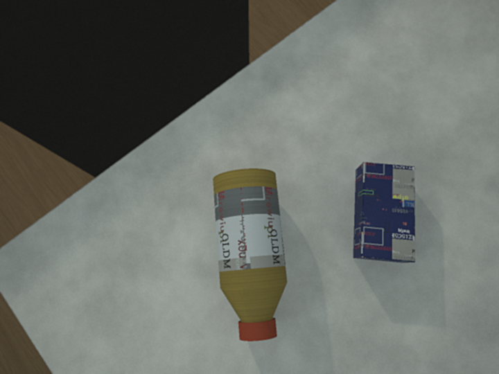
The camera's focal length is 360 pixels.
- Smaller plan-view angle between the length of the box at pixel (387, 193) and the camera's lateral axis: 85°
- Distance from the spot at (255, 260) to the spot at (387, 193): 13.1 cm
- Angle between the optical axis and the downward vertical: 13°
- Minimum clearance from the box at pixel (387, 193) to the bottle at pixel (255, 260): 6.4 cm
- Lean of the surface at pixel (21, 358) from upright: 90°
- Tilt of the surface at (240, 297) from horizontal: 40°
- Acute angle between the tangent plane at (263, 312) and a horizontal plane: 36°
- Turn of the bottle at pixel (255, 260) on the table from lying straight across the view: 85°
